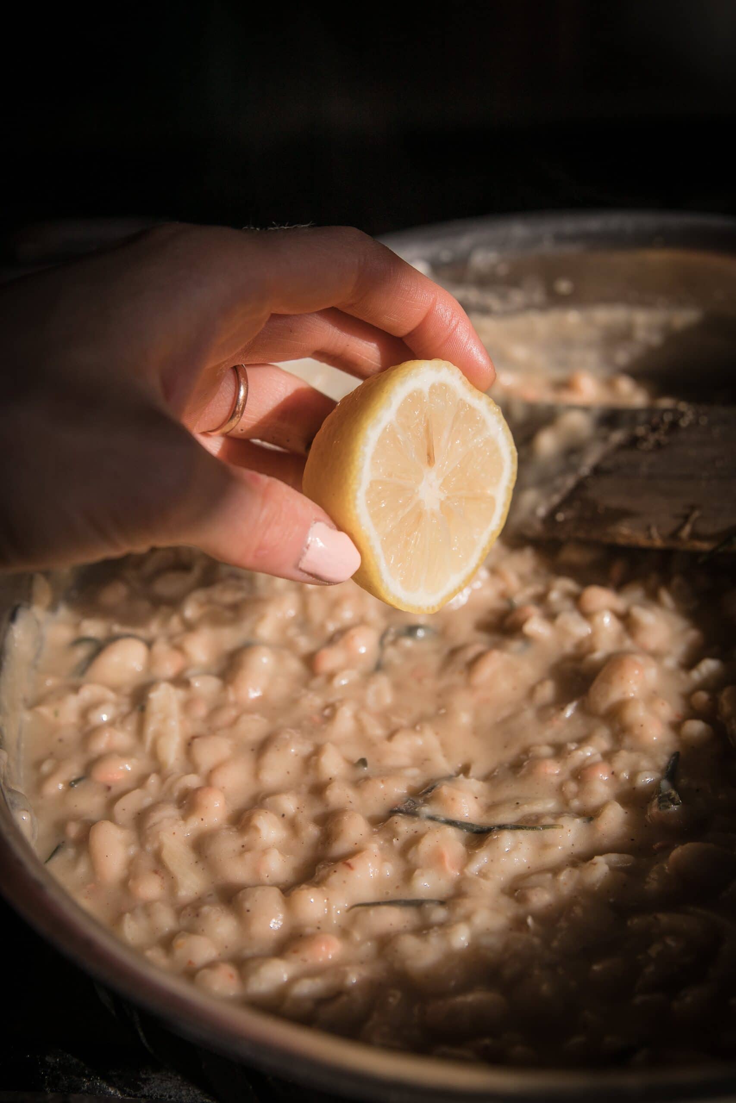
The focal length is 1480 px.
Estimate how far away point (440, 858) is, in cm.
32.6
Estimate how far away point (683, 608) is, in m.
0.401
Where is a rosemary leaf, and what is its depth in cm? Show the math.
Position in the image: (468, 823)
Edge pixels: (389, 814), (559, 827)
Span in pixels = √((559 - 389)² + (827 - 814)²) = 170 px
Actual span ≈ 3.9 cm
Depth = focal length × actual span / span in pixels = 1480 × 3.9 / 170 = 34.0 cm
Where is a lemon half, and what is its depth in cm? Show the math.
Position in the image: (414, 481)
Edge pixels: (411, 362), (421, 611)
Span in pixels = √((421 - 411)² + (611 - 362)²) = 249 px
Actual span ≈ 5.8 cm
Depth = focal length × actual span / span in pixels = 1480 × 5.8 / 249 = 34.5 cm
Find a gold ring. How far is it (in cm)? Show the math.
Position in the image: (236, 404)
Edge pixels: (222, 436), (244, 364)
Span in pixels = √((244 - 222)² + (436 - 364)²) = 75 px
Actual span ≈ 1.9 cm
Depth = focal length × actual span / span in pixels = 1480 × 1.9 / 75 = 37.5 cm
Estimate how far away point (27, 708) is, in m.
0.371
